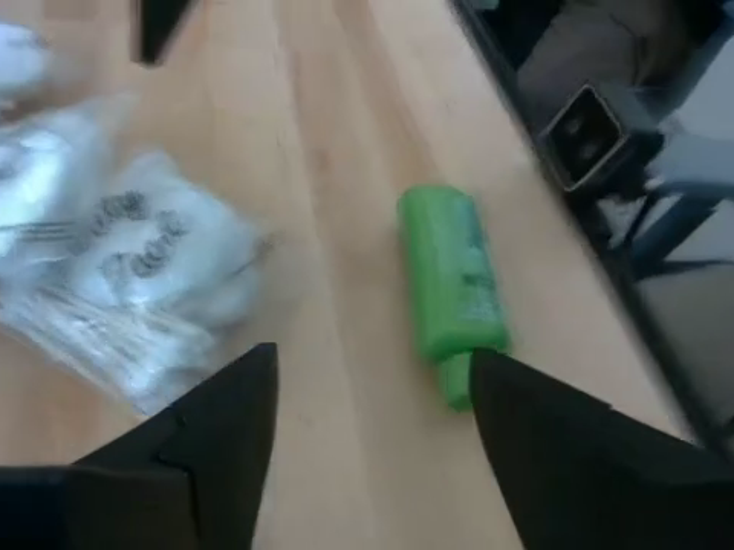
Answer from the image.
Prompt: Quick sanity check: is the green bottle at (459, 320) closer than 5 inches to the end effector tips? Return JSON.
Response: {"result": true}

